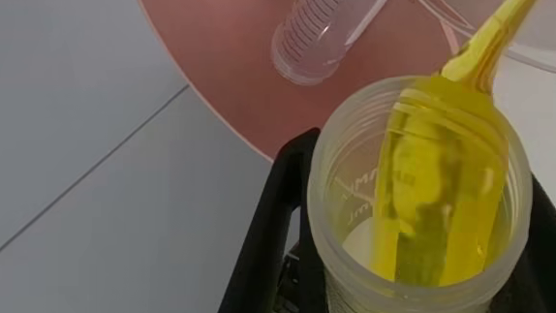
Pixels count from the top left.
Operator: I'd like to know the distance between the point at (400, 51) and the point at (156, 91).
A) 13.8 cm
B) 20.2 cm
Robot: B
Operator: I'd like to know the distance between the point at (144, 192) and the point at (68, 39).
A) 34.9 cm
B) 15.9 cm
Robot: B
Operator: I'd like to know the distance between the point at (281, 23) and the point at (154, 74).
A) 15.9 cm
B) 26.6 cm
C) 9.5 cm
Robot: A
